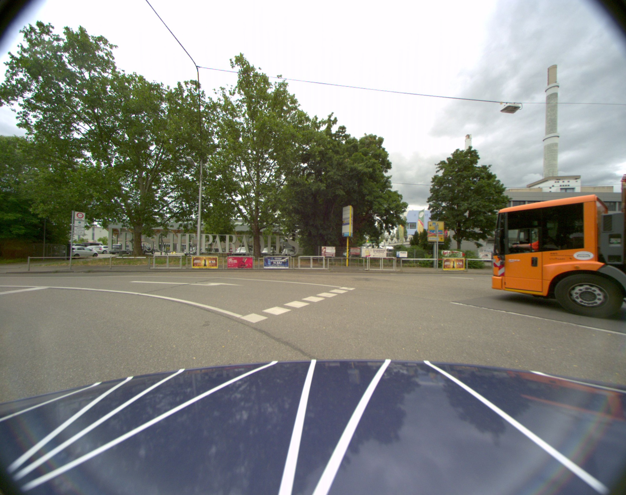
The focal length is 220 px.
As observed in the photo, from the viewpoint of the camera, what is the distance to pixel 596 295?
16.2 ft

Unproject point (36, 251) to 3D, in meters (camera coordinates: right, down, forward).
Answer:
(-32.34, 0.15, 25.59)

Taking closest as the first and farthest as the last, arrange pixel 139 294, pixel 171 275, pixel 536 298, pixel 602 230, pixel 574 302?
pixel 602 230 → pixel 574 302 → pixel 536 298 → pixel 139 294 → pixel 171 275

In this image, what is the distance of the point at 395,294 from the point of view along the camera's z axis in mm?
7848

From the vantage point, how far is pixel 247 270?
53.9 feet

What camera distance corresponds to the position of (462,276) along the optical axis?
46.3ft

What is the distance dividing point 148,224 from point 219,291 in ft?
75.6

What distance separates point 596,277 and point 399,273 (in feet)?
32.9

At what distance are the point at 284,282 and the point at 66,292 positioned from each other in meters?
7.75

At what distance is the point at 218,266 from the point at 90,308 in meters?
10.4

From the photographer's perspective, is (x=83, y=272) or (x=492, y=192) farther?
(x=492, y=192)

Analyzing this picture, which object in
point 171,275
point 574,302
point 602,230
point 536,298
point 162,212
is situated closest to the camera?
point 602,230

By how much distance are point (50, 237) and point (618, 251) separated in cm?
4914

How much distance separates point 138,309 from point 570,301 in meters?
10.8

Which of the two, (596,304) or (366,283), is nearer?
(596,304)

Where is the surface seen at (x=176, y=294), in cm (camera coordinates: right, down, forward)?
(-462, 150, 736)

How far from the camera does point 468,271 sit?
15995 millimetres

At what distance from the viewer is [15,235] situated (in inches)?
850

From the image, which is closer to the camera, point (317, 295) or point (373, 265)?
point (317, 295)

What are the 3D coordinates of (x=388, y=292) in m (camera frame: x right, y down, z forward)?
(2.76, 1.57, 8.20)

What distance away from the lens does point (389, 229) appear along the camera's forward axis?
22.3 meters

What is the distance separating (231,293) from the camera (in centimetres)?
774

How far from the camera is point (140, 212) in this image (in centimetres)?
2248
